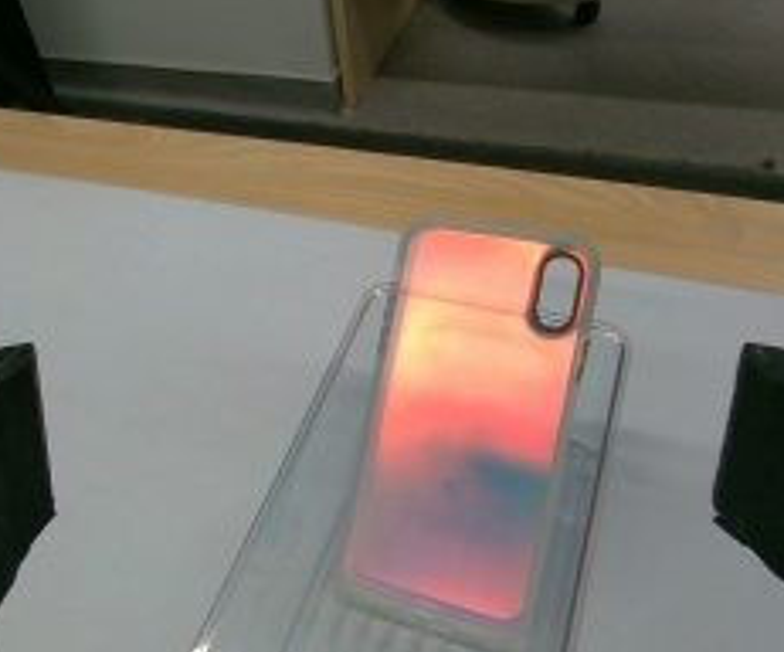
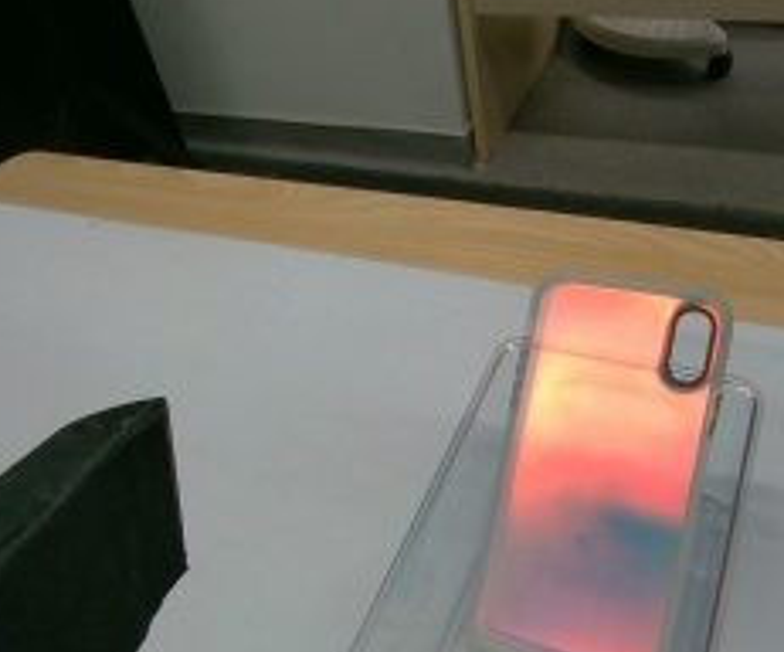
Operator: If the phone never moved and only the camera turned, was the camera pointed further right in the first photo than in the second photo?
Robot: Yes.
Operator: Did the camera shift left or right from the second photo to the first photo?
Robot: Right.
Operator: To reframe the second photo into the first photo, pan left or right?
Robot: Right.
